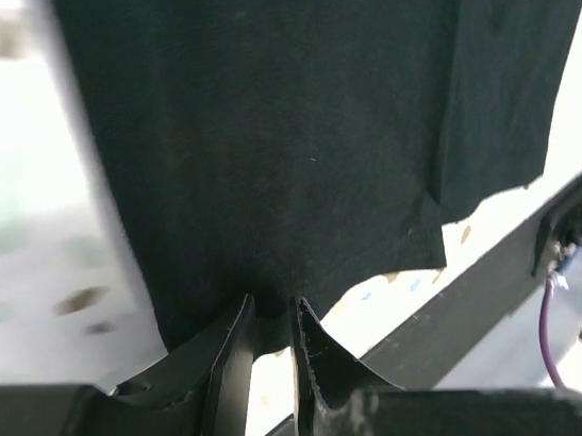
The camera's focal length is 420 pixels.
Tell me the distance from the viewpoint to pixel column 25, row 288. 0.100 m.
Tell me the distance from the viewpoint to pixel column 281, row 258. 0.153 m.
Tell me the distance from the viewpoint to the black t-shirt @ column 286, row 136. 0.133 m.
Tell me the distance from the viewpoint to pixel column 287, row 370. 0.191 m.
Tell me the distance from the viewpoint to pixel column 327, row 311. 0.190 m.
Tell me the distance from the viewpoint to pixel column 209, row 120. 0.115 m.
